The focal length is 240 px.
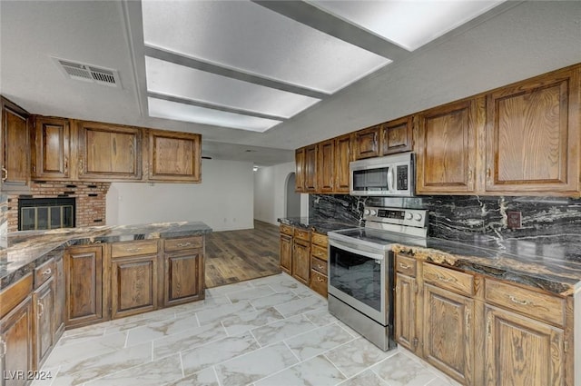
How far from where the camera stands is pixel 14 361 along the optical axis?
152 centimetres

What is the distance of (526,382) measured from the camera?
143 centimetres

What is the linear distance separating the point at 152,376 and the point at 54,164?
2.49 m

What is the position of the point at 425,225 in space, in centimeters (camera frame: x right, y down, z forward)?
(139, 34, 248)

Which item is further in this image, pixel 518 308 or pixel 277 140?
pixel 277 140

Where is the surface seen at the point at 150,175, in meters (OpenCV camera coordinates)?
(-1.84, -0.23, 3.16)

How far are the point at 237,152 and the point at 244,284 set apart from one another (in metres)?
3.18

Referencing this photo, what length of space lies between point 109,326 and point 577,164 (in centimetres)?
411

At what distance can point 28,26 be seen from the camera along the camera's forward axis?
46.8 inches

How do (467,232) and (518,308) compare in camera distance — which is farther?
(467,232)

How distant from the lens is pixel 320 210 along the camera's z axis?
13.9 feet

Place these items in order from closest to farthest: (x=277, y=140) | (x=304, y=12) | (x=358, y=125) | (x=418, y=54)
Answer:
1. (x=304, y=12)
2. (x=418, y=54)
3. (x=358, y=125)
4. (x=277, y=140)

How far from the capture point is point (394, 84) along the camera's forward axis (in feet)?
5.92

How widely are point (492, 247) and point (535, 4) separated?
1.74 m

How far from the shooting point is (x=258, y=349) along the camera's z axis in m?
2.16

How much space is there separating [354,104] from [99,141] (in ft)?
9.76

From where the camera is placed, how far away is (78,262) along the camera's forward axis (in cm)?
245

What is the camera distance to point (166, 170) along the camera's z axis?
326 cm

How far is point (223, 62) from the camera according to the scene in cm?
161

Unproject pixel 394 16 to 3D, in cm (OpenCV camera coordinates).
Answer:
(51, -86, 117)

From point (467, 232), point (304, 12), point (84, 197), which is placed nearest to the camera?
point (304, 12)

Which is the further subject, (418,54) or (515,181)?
(515,181)

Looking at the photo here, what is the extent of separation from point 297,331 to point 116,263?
2.06 m
